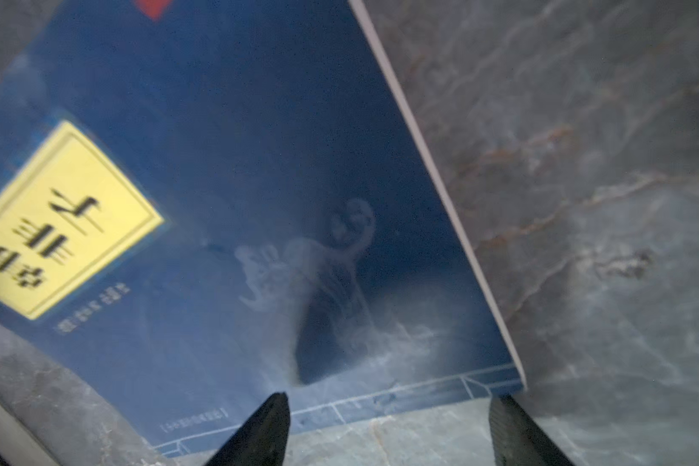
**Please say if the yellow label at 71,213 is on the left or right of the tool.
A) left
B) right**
A

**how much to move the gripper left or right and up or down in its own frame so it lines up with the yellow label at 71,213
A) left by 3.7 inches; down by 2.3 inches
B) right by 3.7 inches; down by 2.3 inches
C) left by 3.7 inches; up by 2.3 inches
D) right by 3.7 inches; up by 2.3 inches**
C

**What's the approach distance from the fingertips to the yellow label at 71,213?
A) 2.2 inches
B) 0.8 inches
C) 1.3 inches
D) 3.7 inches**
B

